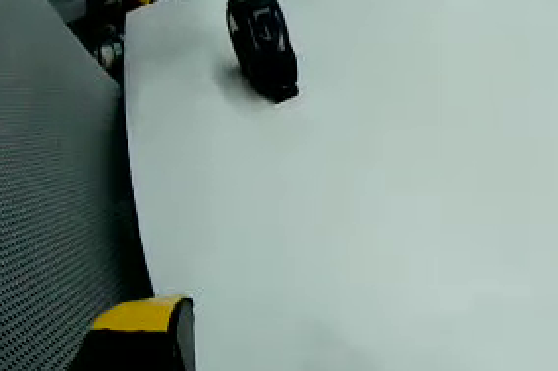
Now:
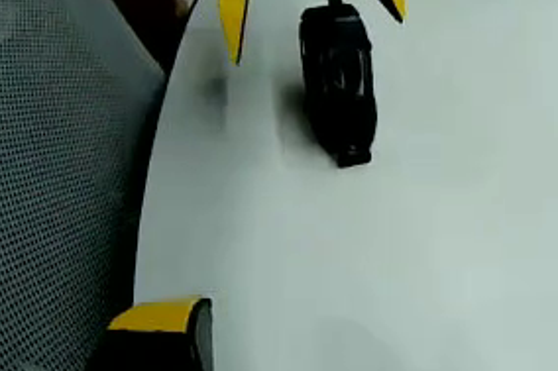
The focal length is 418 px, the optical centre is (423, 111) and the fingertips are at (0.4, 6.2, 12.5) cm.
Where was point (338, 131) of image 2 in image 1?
[270, 80]
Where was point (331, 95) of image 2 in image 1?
[260, 48]
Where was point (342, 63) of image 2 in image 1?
[265, 21]
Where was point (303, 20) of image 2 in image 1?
[228, 5]
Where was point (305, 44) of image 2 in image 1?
[233, 20]
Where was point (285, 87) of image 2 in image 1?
[223, 65]
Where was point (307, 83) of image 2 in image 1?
[238, 55]
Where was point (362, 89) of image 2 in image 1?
[282, 42]
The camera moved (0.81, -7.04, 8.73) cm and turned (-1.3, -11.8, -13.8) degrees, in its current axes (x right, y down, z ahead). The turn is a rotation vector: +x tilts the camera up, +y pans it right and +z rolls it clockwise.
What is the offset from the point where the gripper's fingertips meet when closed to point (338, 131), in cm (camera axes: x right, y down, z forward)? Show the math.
Same point in image 1: (270, 80)
Lens distortion: small
Corrected for the turn = (270, 80) rotated by (1.3, 11.8, 13.8) degrees = (373, 48)
Shift in y = 48 - 131 = -83 px
Pixels from centre = 48 - 111 = -63 px
Depth = (focal length * move down - pixels from centre * move ahead) / shift = (418 * (-7.04) - (-63) * 8.73) / (-83) = (-2942.72 - (-549.99)) / (-83) = -2392.73 / (-83) = 28.8 cm
Right of the camera = (x - centre x) * depth / focal length = (338 - 423) * 28.8 / 418 = -5.9 cm
Down from the camera = (y - centre y) * depth / focal length = (131 - 111) * 28.8 / 418 = 1.4 cm
Offset = (right, down, depth) - fingertips = (-5.9, 1.4, 28.8) - (0.4, 6.2, 12.5) = (-6.3, -4.8, 16.3) cm
Would the fingertips close on that exact spot? no
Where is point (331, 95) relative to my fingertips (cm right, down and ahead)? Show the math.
Same point in image 1: (260, 48)
Lens distortion: too large to triangulate
Estimated depth: about 28.0 cm
Right of the camera = (x - centre x) * depth / focal length = (331 - 423) * 28.0 / 418 = -6.2 cm
Down from the camera = (y - centre y) * depth / focal length = (95 - 111) * 28.0 / 418 = -1.1 cm
Offset = (right, down, depth) - fingertips = (-6.2, -1.1, 28.0) - (0.4, 6.2, 12.5) = (-6.6, -7.3, 15.5) cm
Would the fingertips close on that exact spot? no
